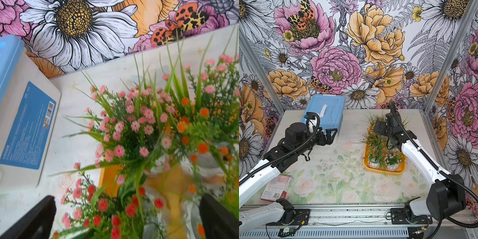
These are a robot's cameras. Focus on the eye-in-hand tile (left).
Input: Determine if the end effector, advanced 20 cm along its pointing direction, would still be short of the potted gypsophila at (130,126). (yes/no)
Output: no
